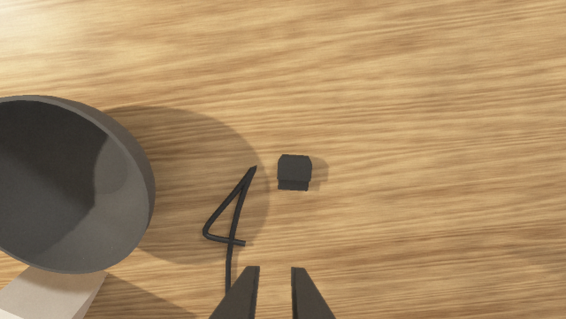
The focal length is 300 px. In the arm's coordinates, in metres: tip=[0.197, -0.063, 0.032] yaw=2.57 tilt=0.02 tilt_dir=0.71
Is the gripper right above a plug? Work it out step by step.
Plug: pixel (294, 172)
Spot straight below the gripper: (279, 180)
Gap right in the image ≈ 0.012 m
Gap up in the image ≈ 0.008 m
Image right, in the arm's axes = (cos(yaw), sin(yaw)) = (cos(2.57), sin(2.57)) = (-0.841, 0.541)
Image up, in the arm's axes = (-sin(yaw), cos(yaw)) = (-0.541, -0.841)
Move = gap right · image right + gap up · image up = 0.012 · (-0.841, 0.541) + 0.008 · (-0.541, -0.841) = (-0.014, 0.000) m
Goal = tip + move = (0.197, -0.063) + (-0.014, 0.000) = (0.183, -0.063) m
Distance to move = √((-0.014)² + 0.000²) = 0.014 m
Lined up (within 0.02 m)? 0.014 < 0.02, so yes
